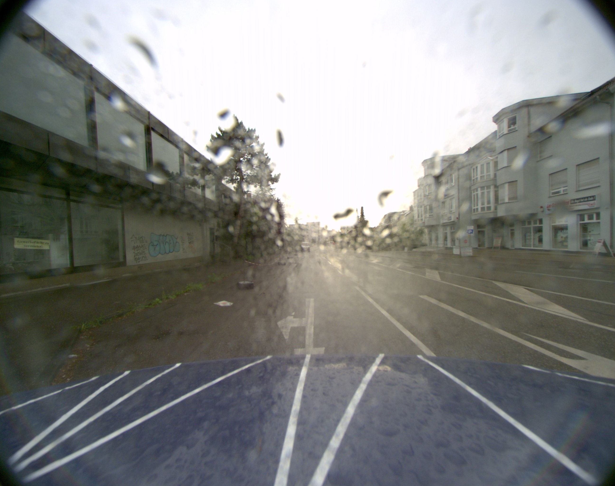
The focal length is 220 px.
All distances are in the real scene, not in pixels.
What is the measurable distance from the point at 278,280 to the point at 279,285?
4.62ft

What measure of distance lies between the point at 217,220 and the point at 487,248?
89.0 ft

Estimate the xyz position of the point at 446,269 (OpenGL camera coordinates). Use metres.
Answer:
(7.51, -1.45, -11.62)

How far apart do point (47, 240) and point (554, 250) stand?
28123 mm

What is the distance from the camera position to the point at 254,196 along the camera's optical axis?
97.4 feet

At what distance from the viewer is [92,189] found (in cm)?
746

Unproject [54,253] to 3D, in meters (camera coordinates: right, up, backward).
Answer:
(-8.31, -0.33, -7.20)

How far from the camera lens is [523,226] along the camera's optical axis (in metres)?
19.1

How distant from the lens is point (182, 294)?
23.2 feet

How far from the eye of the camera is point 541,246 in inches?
688

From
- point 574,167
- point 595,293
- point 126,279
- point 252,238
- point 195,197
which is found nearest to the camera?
point 595,293

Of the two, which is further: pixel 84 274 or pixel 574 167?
pixel 574 167

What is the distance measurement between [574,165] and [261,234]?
24.8 m

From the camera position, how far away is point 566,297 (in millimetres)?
5688

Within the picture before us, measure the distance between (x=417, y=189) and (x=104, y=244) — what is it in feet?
114

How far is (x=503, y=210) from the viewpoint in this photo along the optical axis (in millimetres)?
18632

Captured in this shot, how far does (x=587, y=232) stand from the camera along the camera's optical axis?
46.1 feet

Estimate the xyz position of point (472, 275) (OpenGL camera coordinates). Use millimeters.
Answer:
(7427, -1448, -9639)

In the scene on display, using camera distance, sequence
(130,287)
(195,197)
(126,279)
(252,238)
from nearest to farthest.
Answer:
(130,287)
(126,279)
(195,197)
(252,238)

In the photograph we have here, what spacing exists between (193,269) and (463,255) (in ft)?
65.9

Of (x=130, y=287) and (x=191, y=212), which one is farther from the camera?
(x=191, y=212)

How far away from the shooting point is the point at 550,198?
16.1 m

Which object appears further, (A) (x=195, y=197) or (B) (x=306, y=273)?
(A) (x=195, y=197)
